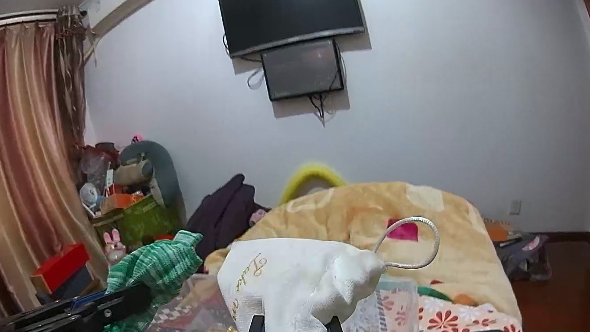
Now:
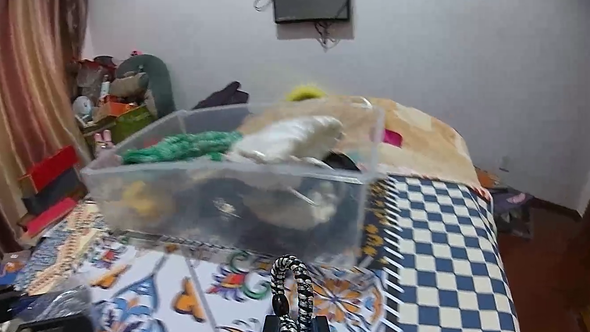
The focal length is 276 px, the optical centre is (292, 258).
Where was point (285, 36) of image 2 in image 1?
[282, 114]
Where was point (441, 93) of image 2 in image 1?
[444, 150]
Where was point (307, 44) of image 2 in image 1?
[305, 120]
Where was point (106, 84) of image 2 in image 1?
[110, 172]
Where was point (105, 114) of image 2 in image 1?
[112, 206]
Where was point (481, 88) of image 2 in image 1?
[481, 136]
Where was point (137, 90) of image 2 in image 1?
[141, 178]
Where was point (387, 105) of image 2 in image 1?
[398, 191]
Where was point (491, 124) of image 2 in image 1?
[496, 171]
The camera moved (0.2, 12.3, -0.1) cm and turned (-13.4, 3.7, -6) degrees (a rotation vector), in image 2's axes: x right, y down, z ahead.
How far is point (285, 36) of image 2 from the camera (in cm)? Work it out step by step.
In image 1: (282, 114)
Lens distortion: too large to triangulate
Depth by eye ≈ 116.2 cm
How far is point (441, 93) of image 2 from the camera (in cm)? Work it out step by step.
In image 1: (444, 150)
Lens distortion: too large to triangulate
Depth by eye ≈ 116.1 cm
